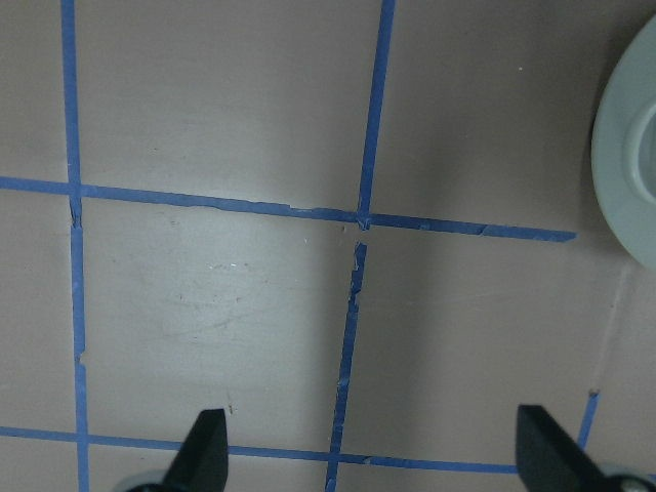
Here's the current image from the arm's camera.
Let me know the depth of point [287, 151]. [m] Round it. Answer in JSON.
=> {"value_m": 0.38}
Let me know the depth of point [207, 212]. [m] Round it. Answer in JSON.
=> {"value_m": 0.39}
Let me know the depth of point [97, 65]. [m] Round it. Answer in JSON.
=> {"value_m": 0.36}
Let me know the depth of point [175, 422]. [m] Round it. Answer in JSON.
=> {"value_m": 0.44}
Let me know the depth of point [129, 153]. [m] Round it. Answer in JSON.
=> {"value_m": 0.38}
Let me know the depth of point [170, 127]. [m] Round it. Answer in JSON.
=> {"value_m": 0.37}
